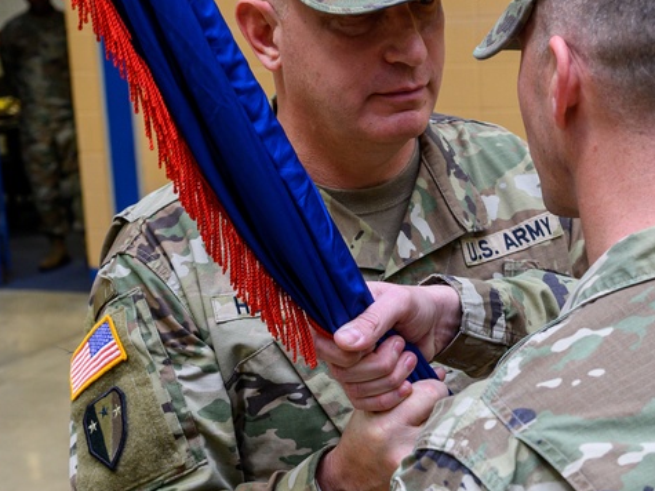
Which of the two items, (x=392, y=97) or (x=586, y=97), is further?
(x=392, y=97)

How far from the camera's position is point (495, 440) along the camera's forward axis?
0.85 m

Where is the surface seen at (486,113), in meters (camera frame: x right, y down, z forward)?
(0.68, -0.57, 5.14)

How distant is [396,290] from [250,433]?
0.34 m

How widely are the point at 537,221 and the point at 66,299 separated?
5201mm

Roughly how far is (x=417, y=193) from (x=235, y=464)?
0.41 m

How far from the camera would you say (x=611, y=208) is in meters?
0.95

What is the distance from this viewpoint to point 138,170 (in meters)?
5.95

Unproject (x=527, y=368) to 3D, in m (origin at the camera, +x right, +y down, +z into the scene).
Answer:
(0.15, 0.09, 0.87)

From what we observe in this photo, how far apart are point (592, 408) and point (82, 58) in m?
5.40

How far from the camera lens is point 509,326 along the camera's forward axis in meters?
1.29

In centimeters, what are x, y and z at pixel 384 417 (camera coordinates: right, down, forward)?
(5, 16, 113)

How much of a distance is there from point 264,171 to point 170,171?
9 cm

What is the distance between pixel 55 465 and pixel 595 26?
364 cm

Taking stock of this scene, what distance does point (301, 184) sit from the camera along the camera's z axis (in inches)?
44.3

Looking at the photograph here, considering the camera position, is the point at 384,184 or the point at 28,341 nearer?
the point at 384,184

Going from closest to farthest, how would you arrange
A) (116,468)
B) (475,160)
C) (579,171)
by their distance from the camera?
(579,171) → (116,468) → (475,160)

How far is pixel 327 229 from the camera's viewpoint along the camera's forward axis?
1.13m

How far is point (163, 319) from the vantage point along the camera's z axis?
1.40 m

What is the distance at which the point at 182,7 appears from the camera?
40.8 inches

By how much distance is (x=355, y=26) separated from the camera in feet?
4.65

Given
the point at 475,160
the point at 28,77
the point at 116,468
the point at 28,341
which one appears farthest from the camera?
the point at 28,77
